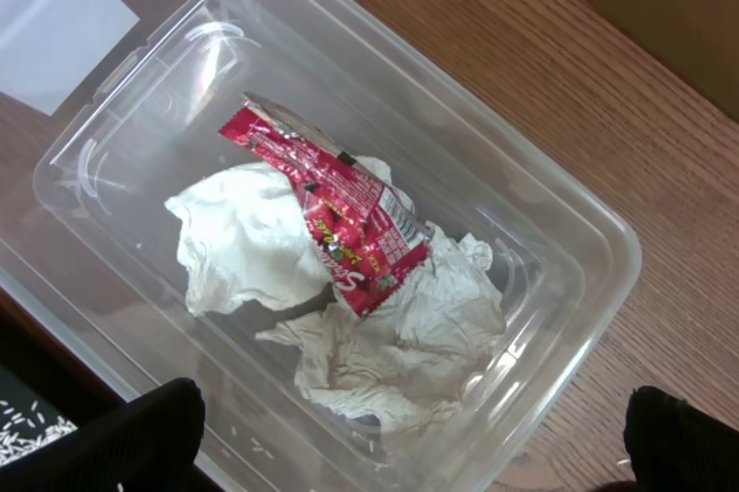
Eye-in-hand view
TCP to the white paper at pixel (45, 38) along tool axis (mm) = 195
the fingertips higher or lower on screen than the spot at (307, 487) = higher
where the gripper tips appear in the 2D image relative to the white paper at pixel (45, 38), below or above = below
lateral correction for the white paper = left
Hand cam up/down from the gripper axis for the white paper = up
